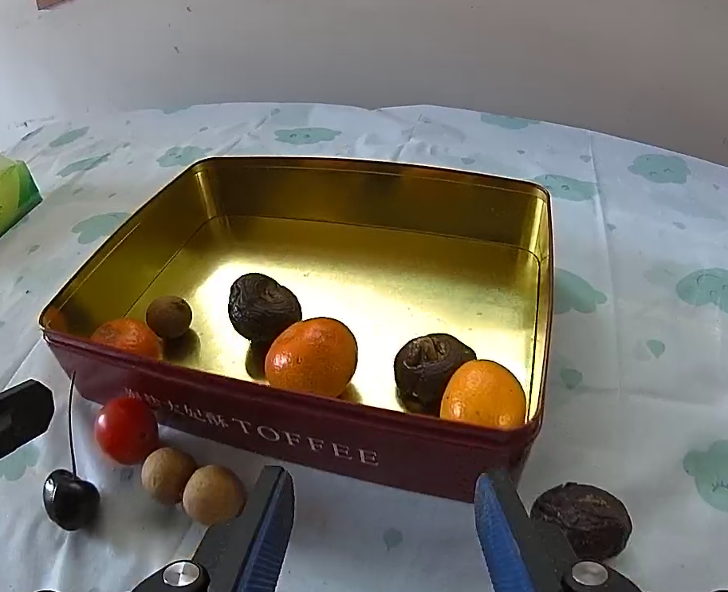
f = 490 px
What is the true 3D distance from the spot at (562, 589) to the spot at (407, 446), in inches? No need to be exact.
They're about 4 in apart.

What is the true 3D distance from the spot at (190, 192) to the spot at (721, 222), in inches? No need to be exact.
They're about 17 in apart.

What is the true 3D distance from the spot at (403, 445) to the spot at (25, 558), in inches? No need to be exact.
They're about 7 in apart.

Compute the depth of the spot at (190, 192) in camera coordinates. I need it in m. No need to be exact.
It's 0.33 m away.

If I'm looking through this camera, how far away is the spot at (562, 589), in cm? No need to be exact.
I'd estimate 7 cm.

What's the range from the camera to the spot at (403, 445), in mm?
Roughly 163 mm from the viewpoint.

